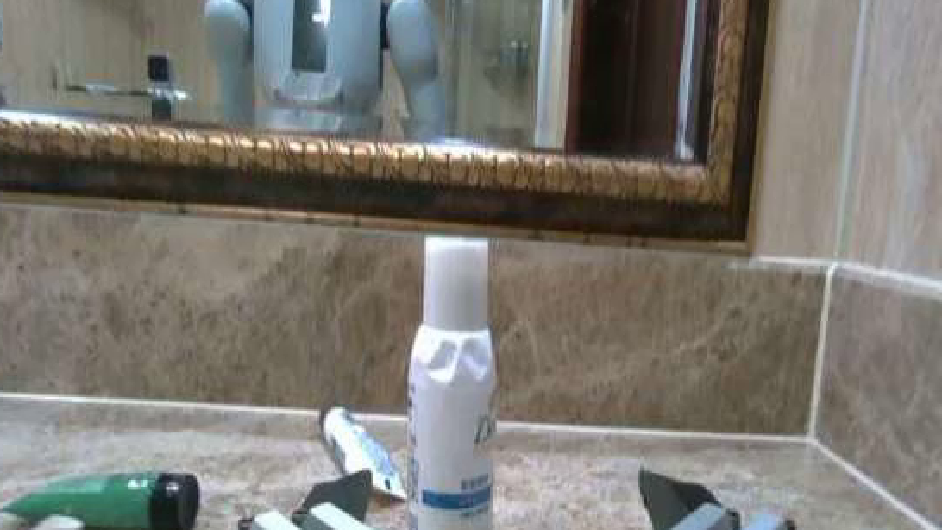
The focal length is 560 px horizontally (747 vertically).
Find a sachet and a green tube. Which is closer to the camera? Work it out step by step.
Sachet: pixel (352, 444), depth ≈ 39.2 cm
Green tube: pixel (100, 503), depth ≈ 30.9 cm
Compare the depths: 30.9 < 39.2
Closer to the camera: green tube
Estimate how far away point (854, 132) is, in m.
0.484
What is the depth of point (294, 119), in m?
0.480
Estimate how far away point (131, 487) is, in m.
0.312
